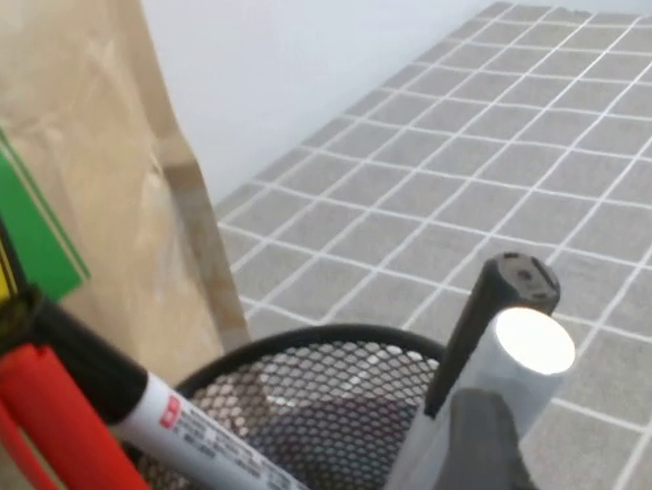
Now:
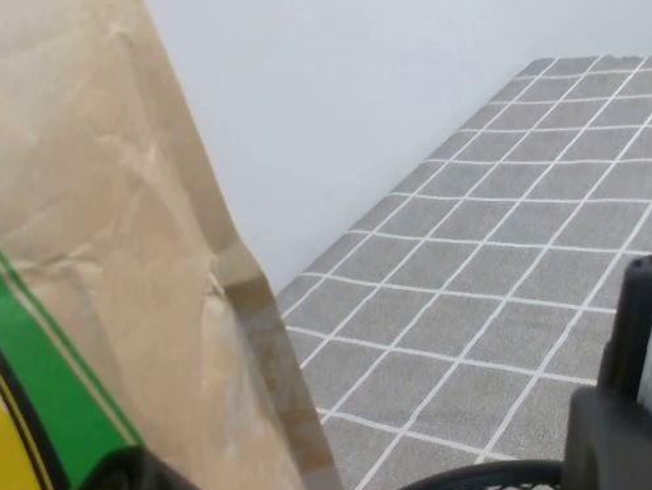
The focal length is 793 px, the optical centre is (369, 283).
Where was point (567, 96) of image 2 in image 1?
[516, 42]
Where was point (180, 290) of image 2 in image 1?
[126, 163]
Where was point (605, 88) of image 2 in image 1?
[551, 39]
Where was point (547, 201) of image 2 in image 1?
[479, 138]
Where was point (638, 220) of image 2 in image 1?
[553, 163]
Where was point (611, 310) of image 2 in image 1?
[514, 239]
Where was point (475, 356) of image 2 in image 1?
[392, 267]
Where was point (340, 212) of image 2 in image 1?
[291, 127]
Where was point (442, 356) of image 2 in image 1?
[363, 265]
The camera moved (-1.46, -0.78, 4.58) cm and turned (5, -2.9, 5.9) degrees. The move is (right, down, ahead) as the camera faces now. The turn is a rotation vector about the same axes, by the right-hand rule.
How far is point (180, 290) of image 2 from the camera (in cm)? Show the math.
Same point in image 1: (126, 163)
Lens distortion: small
With the camera's turn undone = (126, 163) rotated by (-5, 2.9, -5.9) degrees = (164, 257)
Shift in y = 257 − 290 = -33 px
Pixels from centre = 257 − 283 = -26 px
Depth = (focal length × move down − pixels from centre × move ahead) / shift = (793 × (-0.78) − (-26) × 4.58) / (-33) = (-618.54 − (-119.08)) / (-33) = -499.46 / (-33) = 15.1 cm
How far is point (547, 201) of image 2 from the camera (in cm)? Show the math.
Same point in image 1: (479, 138)
Lens distortion: small
With the camera's turn undone = (479, 138) rotated by (-5, 2.9, -5.9) degrees = (507, 195)
Shift in x = 507 − 547 = -40 px
Pixels from centre = 507 − 369 = 138 px
Depth = (focal length × move right − pixels from centre × move ahead) / shift = (793 × (-1.46) − 138 × 4.58) / (-40) = (-1157.78 − 632.04) / (-40) = -1789.82 / (-40) = 44.7 cm
